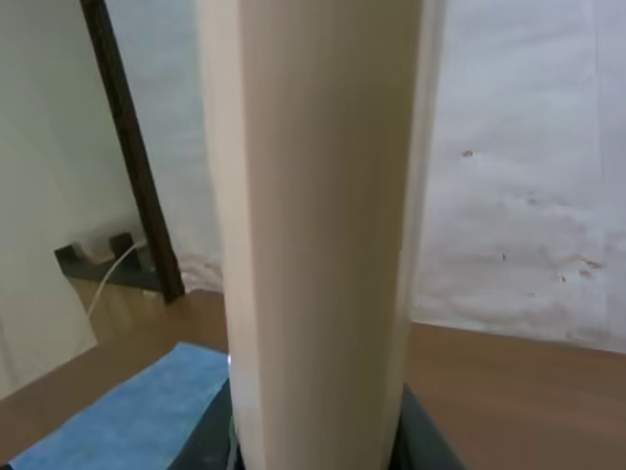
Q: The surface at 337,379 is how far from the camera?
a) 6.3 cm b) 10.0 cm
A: a) 6.3 cm
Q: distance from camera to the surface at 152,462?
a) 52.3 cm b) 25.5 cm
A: a) 52.3 cm
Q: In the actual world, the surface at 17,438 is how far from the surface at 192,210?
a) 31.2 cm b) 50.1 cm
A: b) 50.1 cm
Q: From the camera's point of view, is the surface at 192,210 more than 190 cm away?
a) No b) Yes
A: a) No
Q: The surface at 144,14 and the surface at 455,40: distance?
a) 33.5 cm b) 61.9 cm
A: b) 61.9 cm
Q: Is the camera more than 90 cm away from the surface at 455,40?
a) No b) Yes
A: a) No
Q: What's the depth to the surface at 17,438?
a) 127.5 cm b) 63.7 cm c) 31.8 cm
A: b) 63.7 cm
